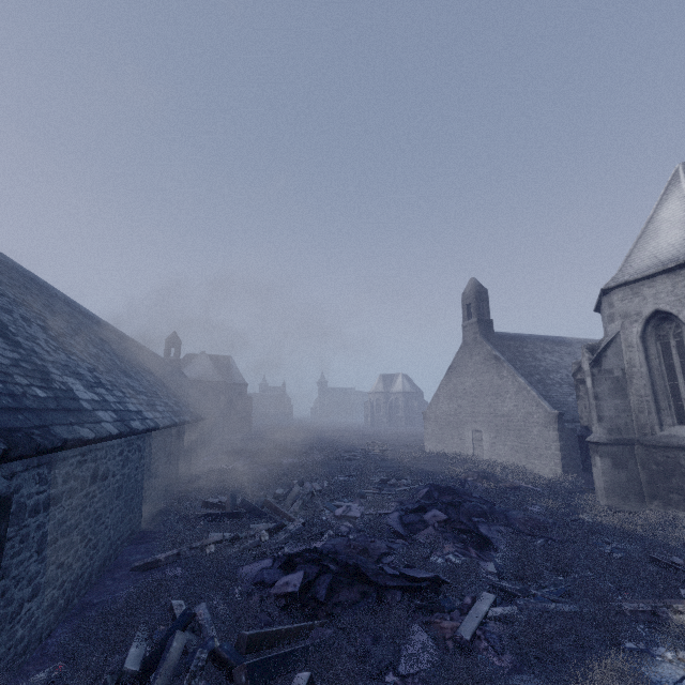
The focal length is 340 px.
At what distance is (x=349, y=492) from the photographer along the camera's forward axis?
13.2m

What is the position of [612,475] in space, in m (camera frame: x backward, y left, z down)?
(-10.91, -8.61, 4.25)

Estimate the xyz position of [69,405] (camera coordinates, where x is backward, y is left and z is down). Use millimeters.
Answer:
(-6105, 4875, 1116)

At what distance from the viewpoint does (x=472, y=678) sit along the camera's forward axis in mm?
4047

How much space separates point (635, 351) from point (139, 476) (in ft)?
50.9

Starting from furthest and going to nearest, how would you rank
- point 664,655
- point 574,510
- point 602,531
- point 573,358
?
1. point 573,358
2. point 574,510
3. point 602,531
4. point 664,655

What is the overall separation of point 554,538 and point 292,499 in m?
7.42

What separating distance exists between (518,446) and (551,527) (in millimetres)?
11821

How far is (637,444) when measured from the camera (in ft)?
35.5

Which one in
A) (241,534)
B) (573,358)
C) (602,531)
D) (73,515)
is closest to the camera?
(73,515)

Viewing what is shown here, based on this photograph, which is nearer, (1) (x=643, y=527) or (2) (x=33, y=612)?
(2) (x=33, y=612)

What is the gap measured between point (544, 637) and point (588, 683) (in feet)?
3.82

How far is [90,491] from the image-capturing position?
625 centimetres

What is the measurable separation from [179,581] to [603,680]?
19.7 feet

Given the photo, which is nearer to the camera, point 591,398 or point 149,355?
point 591,398

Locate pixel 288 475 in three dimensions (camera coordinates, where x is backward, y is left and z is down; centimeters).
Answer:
(-1631, 257, 635)

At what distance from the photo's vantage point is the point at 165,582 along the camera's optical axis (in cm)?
598

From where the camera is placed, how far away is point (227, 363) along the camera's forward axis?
55.0 meters

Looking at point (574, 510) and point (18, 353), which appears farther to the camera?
point (574, 510)

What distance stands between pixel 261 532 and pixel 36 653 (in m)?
4.07

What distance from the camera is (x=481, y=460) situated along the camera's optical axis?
21203mm

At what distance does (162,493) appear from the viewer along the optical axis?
11992 mm

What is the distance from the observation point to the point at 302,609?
5340 millimetres
